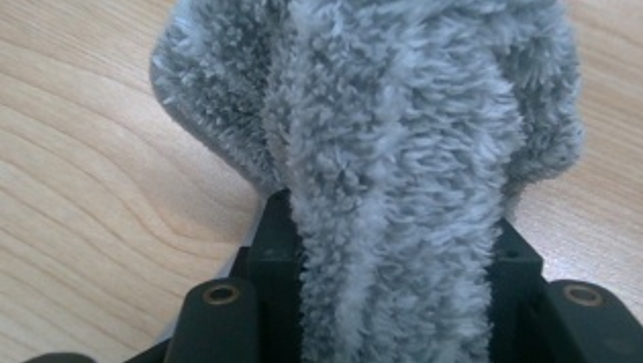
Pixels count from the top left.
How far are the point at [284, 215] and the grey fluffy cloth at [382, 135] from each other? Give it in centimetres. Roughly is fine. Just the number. 3
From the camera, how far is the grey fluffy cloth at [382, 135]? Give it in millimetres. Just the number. 69
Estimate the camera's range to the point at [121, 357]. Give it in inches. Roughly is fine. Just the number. 5
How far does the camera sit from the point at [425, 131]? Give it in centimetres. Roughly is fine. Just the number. 7
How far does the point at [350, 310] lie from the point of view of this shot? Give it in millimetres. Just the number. 71
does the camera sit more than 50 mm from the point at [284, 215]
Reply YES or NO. YES.
